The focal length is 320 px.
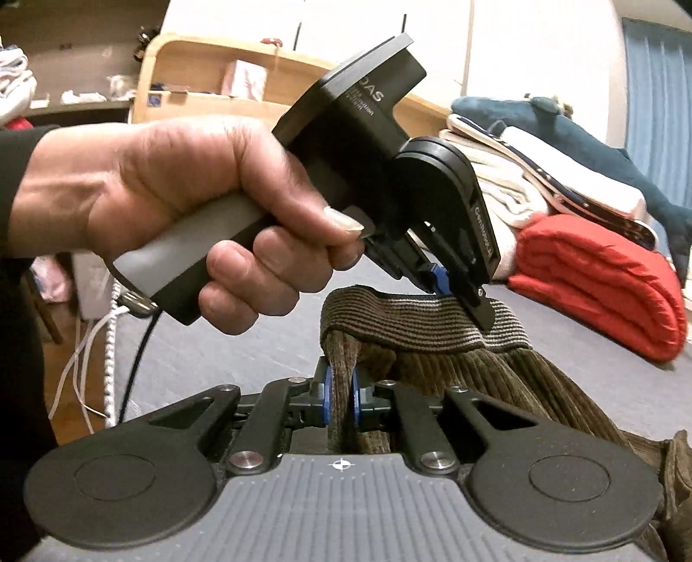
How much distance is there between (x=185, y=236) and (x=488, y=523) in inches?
6.12

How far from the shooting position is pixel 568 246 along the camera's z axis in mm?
732

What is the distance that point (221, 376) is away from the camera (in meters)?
0.367

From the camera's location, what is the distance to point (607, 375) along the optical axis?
1.535ft

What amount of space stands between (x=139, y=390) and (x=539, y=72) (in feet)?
5.968

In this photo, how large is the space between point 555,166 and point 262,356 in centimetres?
103.3

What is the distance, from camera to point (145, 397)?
0.989 feet

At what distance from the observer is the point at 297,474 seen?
0.176 feet

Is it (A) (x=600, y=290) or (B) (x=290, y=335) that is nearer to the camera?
(B) (x=290, y=335)

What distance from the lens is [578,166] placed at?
0.803 metres

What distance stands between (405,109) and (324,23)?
483 millimetres

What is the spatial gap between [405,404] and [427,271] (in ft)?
0.663

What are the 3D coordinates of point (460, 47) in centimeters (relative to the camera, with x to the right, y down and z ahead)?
(60.0, -126.0, 125.5)

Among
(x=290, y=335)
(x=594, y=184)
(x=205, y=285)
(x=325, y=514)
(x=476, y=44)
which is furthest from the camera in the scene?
(x=476, y=44)

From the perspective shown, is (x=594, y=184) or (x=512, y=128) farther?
(x=512, y=128)

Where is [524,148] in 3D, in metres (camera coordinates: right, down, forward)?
(0.623, -0.490, 0.923)

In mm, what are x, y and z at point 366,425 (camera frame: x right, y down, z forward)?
(6, 41, 92)

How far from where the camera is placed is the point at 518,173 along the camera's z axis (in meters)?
0.915

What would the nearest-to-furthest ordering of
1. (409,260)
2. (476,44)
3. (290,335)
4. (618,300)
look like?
(409,260)
(290,335)
(618,300)
(476,44)

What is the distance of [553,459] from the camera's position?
0.049m

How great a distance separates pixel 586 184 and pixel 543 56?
86.2 cm

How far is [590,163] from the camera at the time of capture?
2.628ft

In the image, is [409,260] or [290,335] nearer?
[409,260]
